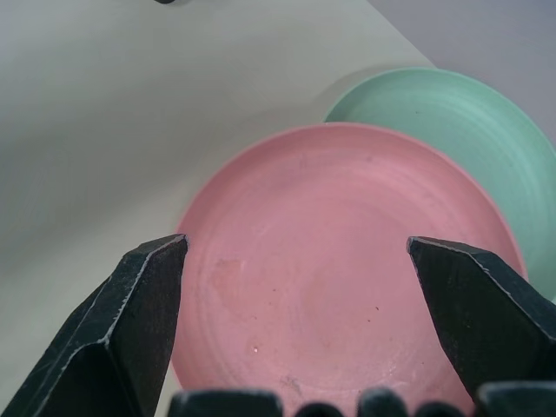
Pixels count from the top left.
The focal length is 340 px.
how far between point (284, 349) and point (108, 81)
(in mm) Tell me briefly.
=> Going straight from point (284, 349) to point (108, 81) covers 227 mm.
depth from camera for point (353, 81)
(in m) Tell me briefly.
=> The camera is separated from point (353, 81) by 0.292 m.
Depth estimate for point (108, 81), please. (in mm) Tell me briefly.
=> Along the camera's viewing axis, point (108, 81) is 256 mm out.
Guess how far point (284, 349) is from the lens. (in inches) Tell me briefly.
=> From where the picture was taken, point (284, 349) is about 7.7 in away.
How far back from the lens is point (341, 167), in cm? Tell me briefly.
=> Point (341, 167) lies at roughly 21.7 cm from the camera.
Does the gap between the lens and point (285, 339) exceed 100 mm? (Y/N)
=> Y
